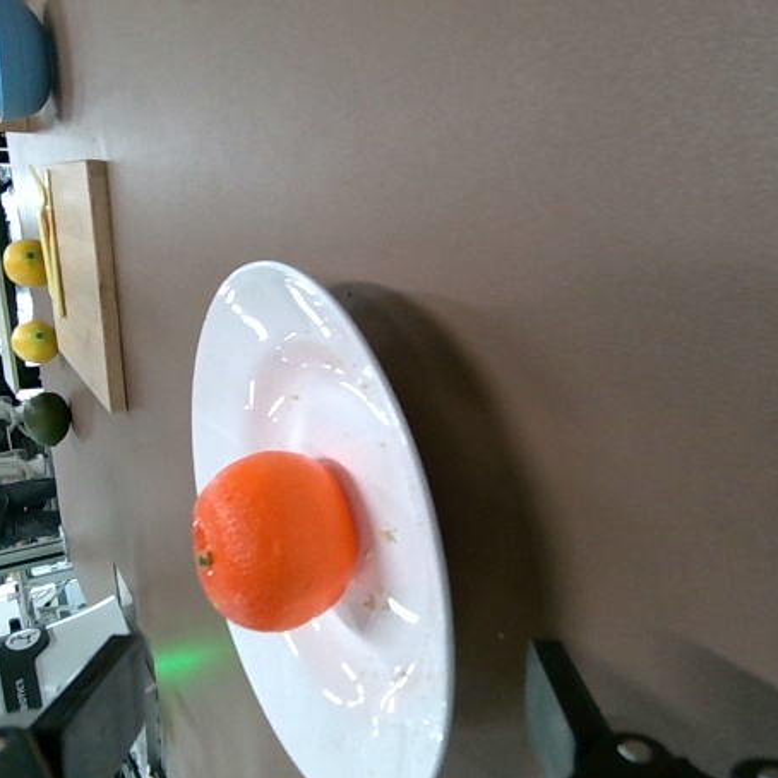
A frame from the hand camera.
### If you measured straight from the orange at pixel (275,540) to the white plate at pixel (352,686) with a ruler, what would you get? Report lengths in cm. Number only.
8.3

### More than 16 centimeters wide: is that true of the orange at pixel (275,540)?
no

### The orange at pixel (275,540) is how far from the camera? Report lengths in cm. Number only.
25.3

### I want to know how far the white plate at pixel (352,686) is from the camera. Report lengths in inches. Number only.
11.3

